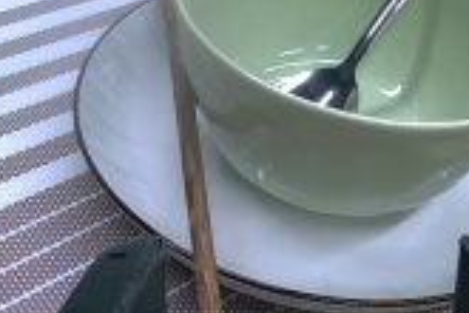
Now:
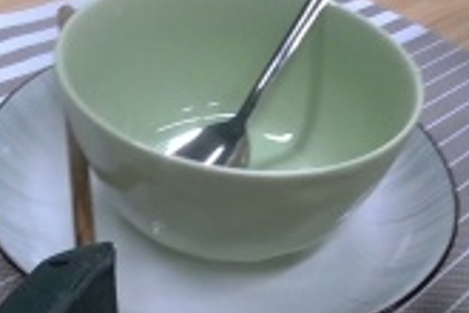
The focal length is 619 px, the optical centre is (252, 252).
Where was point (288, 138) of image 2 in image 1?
[397, 85]
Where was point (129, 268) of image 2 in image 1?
[232, 217]
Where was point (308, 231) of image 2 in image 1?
[427, 188]
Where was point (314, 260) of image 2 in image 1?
[418, 218]
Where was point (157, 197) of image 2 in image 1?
[275, 143]
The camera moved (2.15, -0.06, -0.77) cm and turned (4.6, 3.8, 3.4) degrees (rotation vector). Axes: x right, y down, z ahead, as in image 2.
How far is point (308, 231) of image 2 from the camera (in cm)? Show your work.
In image 1: (427, 188)
Lens distortion: small
Corrected for the turn = (427, 188) rotated by (-4.6, -3.8, -3.4) degrees = (380, 230)
Disparity in x = 380 - 308 = 72 px
Pixels from centre = 380 - 252 = 128 px
Depth = (focal length · move right - pixels from centre · move ahead) / disparity = (619 · 2.15 - 128 · (-0.77)) / 72 = (1330.85 - (-98.56)) / 72 = 1429.41 / 72 = 19.9 cm
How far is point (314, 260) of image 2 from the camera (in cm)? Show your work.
In image 1: (418, 218)
Lens distortion: small
Corrected for the turn = (418, 218) rotated by (-4.6, -3.8, -3.4) degrees = (374, 259)
Disparity in x = 374 - 314 = 60 px
Pixels from centre = 374 - 252 = 122 px
Depth = (focal length · move right - pixels from centre · move ahead) / disparity = (619 · 2.15 - 122 · (-0.77)) / 60 = (1330.85 - (-93.94)) / 60 = 1424.79 / 60 = 23.7 cm
